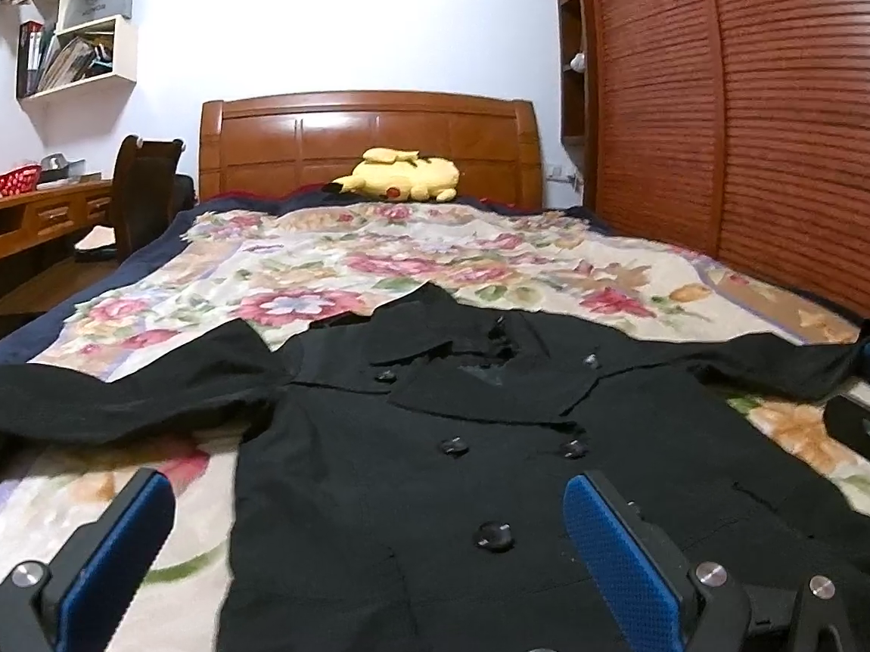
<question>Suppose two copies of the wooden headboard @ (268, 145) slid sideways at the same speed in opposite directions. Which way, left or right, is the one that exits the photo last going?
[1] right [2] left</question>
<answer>[1]</answer>
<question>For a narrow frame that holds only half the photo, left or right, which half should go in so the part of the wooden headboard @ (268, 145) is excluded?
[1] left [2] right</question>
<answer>[2]</answer>
